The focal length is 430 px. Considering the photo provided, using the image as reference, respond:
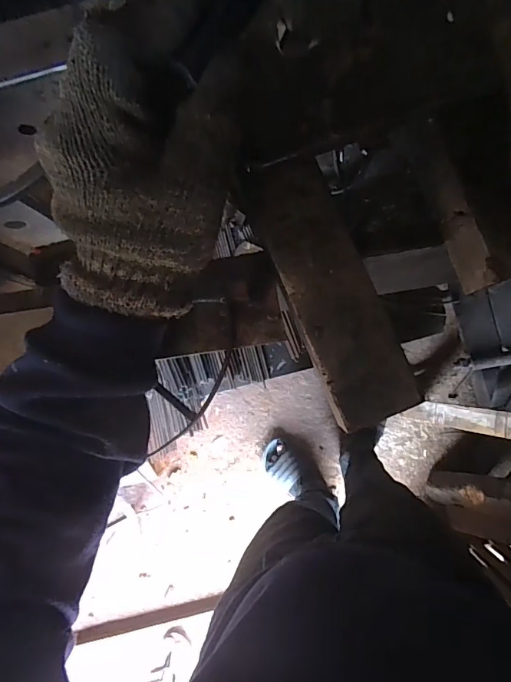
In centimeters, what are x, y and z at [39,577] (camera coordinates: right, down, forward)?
(-10.9, 11.9, 21.6)

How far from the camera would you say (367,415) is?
0.248 metres

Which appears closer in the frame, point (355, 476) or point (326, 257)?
point (326, 257)

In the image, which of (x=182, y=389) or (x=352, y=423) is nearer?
(x=352, y=423)

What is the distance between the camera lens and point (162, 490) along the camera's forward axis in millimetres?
1241

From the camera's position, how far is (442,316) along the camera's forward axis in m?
0.842

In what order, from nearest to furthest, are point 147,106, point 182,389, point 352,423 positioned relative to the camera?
point 147,106, point 352,423, point 182,389

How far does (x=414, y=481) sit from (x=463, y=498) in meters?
0.166

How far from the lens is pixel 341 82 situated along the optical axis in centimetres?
25.5

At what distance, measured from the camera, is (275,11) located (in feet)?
0.841

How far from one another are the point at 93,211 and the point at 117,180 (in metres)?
0.019

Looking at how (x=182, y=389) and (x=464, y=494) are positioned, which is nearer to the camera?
(x=182, y=389)

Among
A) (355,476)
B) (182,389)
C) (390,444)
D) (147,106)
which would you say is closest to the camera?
(147,106)

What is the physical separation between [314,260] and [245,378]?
0.611 metres

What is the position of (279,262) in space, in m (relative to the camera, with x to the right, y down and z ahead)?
(0.015, -0.048, 0.260)

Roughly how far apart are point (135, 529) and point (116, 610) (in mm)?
230

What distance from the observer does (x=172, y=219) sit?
0.195 metres

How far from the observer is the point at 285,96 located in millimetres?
249

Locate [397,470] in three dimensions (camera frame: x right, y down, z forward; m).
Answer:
(0.401, 0.364, 1.206)

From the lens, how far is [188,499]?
1248 millimetres

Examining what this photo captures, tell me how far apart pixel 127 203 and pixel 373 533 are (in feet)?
1.635

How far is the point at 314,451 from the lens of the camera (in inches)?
48.41

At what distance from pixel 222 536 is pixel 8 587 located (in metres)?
1.118
